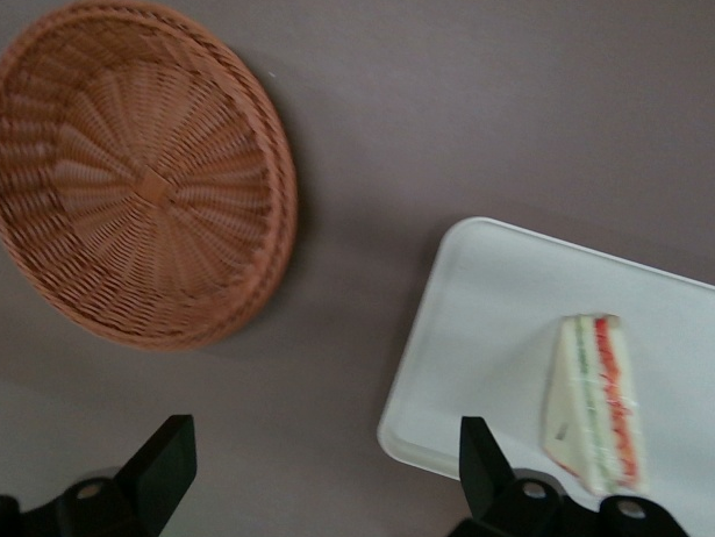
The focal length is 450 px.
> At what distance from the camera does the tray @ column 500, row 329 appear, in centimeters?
42.1 centimeters.
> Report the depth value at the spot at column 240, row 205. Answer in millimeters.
415 millimeters.
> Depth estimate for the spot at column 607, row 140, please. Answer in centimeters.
36.7 centimeters.
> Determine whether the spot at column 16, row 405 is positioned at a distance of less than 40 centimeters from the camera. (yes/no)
No.
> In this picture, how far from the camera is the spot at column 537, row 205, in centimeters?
38.9 centimeters.
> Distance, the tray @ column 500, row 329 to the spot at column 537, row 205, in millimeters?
119 millimeters.
